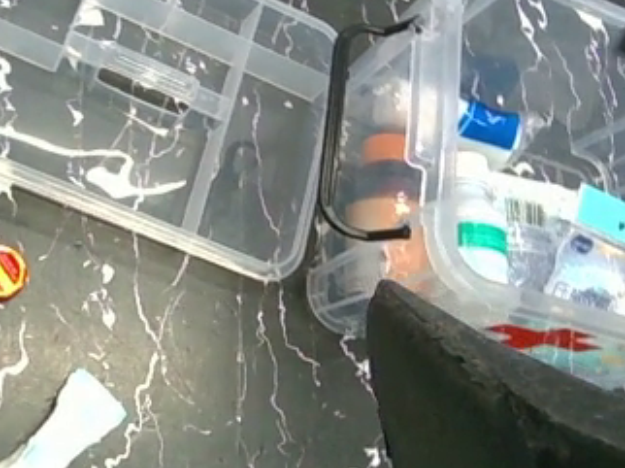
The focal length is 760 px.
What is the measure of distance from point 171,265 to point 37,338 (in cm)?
7.6

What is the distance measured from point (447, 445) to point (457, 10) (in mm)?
271

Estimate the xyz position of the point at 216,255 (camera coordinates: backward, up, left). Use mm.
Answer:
(-368, -10, 47)

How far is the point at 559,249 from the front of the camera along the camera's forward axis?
1.418 feet

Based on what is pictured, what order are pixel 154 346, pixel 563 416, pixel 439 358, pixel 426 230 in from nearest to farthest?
pixel 563 416
pixel 439 358
pixel 426 230
pixel 154 346

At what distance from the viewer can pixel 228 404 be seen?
0.373 meters

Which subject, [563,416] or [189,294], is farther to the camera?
[189,294]

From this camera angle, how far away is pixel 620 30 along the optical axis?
402mm

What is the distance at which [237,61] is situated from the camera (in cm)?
42.6

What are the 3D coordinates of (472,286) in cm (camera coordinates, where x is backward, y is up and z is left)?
(-30.7, -2.0, -6.0)

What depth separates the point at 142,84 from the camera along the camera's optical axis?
1.298 ft

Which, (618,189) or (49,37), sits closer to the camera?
(49,37)

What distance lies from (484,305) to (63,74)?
0.231m

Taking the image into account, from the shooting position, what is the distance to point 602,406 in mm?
91

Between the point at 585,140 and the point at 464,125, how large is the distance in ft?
0.343

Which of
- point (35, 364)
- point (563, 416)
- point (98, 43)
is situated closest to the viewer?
point (563, 416)

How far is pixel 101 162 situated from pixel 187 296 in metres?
0.080

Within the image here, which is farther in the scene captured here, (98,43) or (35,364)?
(98,43)

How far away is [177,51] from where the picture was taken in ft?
1.350

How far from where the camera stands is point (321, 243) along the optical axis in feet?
1.387

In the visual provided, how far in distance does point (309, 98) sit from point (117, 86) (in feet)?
0.375

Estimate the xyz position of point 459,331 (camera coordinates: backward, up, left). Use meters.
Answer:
(-0.118, -0.014, -0.021)

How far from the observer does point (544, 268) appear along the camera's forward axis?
0.445m
